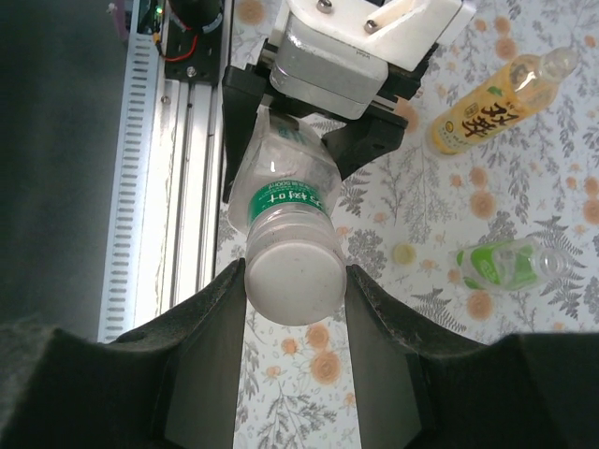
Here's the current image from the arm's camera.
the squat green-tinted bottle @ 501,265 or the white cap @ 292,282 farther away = the squat green-tinted bottle
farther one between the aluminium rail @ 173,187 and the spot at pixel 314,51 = the aluminium rail @ 173,187
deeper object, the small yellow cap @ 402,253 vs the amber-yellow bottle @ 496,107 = the small yellow cap
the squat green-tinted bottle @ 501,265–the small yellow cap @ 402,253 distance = 13cm
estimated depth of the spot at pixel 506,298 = 53cm
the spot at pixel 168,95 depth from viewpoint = 49cm
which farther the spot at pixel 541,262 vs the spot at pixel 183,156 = the spot at pixel 183,156
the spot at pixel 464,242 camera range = 53cm
